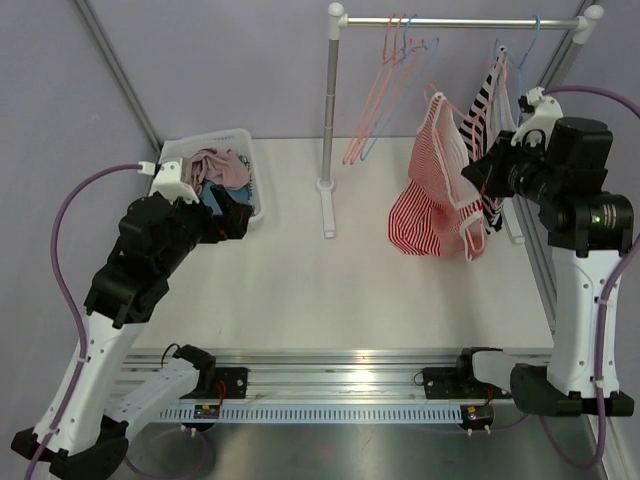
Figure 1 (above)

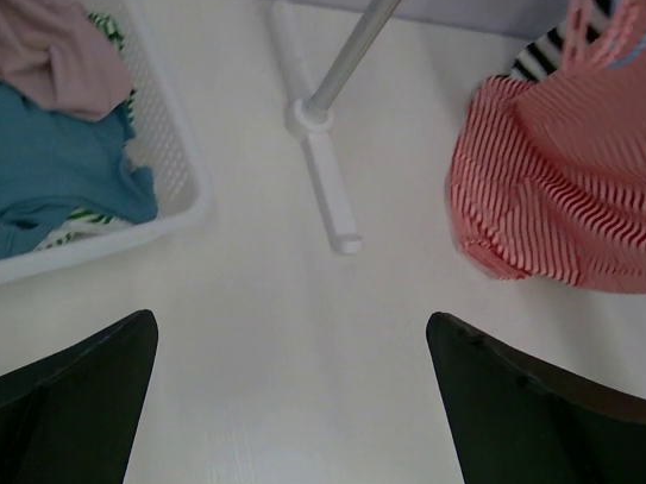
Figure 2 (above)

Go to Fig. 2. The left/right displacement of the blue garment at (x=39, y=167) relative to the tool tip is 21.5 cm left.
